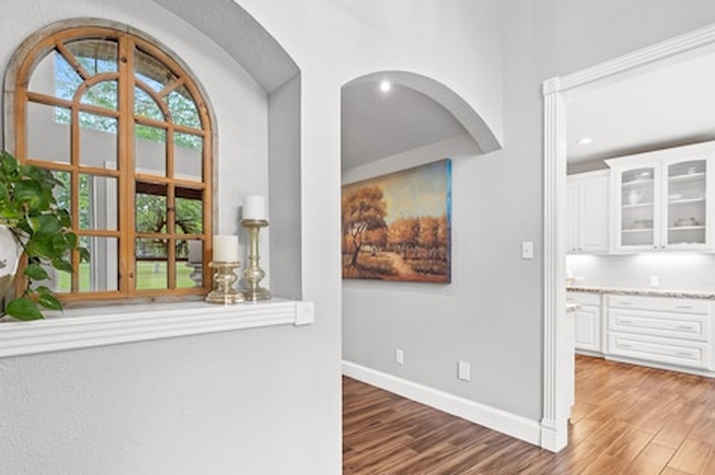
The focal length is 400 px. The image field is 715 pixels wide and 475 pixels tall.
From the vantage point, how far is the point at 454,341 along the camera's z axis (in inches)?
116

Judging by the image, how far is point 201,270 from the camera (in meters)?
1.66

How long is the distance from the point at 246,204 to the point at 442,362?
2.08 metres

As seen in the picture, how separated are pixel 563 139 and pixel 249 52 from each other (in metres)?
1.83

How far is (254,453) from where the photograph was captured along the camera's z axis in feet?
4.81

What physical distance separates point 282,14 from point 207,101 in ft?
1.48

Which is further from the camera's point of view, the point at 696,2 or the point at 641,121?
the point at 641,121

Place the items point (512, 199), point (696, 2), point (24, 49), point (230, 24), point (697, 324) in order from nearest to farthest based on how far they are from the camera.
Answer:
1. point (24, 49)
2. point (230, 24)
3. point (696, 2)
4. point (512, 199)
5. point (697, 324)

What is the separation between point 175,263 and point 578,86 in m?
2.34

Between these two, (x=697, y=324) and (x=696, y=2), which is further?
(x=697, y=324)

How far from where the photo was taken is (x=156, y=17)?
1.55 metres

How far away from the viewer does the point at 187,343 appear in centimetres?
135

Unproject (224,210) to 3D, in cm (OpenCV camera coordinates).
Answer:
(-56, -11, 169)

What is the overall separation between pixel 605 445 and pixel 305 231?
2299 mm

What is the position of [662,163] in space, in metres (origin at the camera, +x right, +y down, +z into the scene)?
(3.36, -0.80, 4.47)

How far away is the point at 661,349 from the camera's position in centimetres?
407

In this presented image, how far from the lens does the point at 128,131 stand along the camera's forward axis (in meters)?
1.48

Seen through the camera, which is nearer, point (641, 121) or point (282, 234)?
point (282, 234)

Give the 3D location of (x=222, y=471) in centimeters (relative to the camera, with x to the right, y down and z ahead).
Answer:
(-49, 85, 139)

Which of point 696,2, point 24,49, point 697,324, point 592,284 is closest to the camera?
point 24,49

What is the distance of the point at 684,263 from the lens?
178 inches

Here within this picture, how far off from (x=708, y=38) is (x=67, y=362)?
288 centimetres

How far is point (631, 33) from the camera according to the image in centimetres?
220
